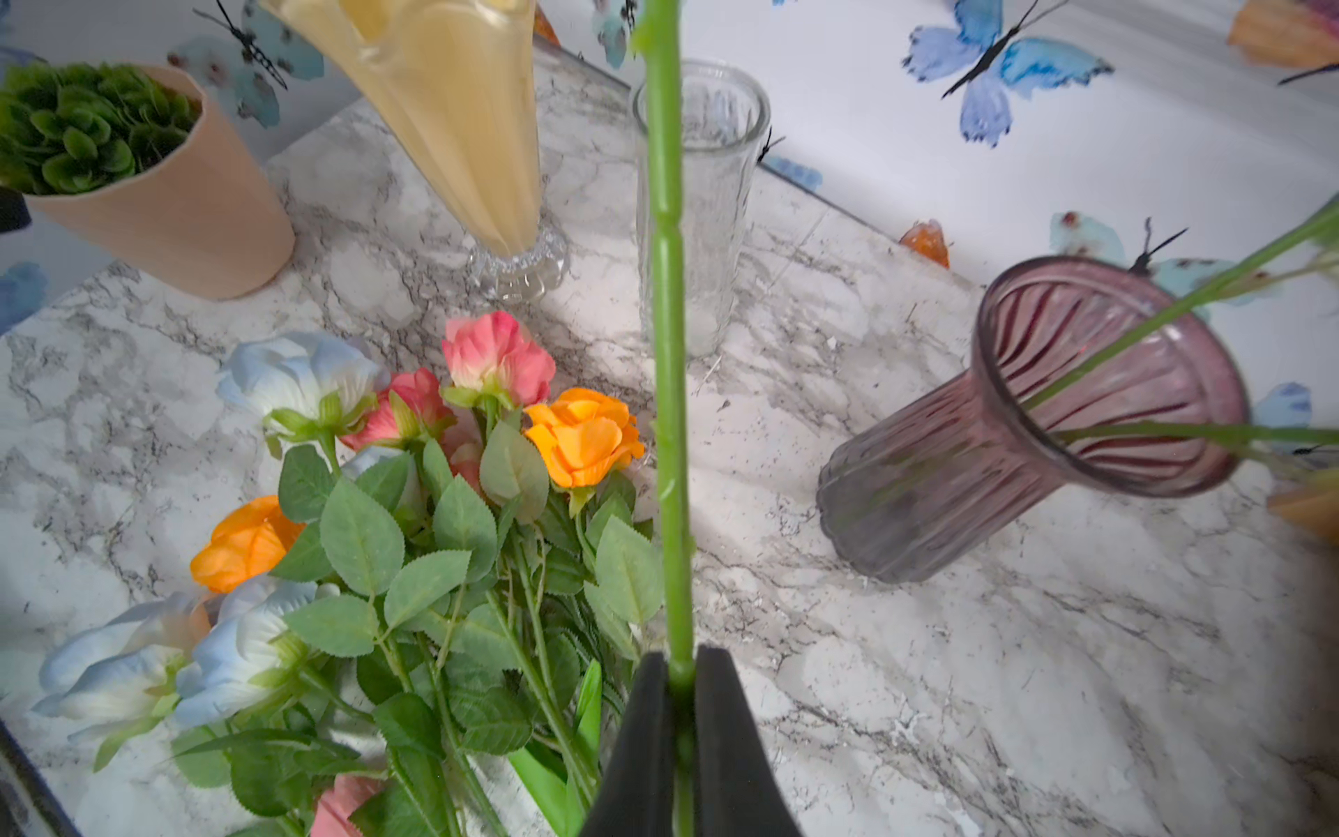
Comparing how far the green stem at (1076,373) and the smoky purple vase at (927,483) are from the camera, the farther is the smoky purple vase.
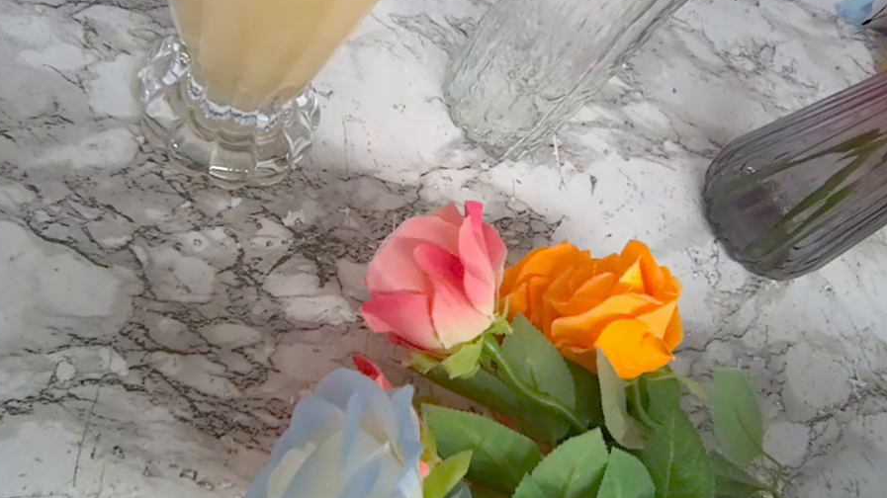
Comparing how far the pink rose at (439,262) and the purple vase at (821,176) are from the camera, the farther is the purple vase.
